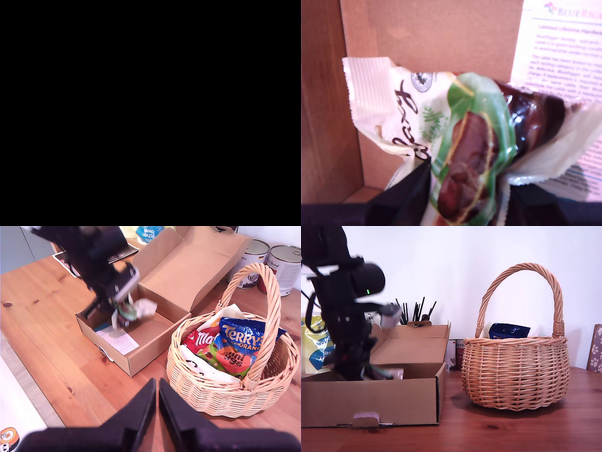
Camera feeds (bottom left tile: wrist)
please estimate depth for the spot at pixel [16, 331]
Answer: 581mm
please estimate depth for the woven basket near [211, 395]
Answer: 340mm
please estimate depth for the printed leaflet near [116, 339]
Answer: 541mm
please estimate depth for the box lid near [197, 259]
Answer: 596mm
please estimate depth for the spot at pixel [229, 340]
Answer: 401mm
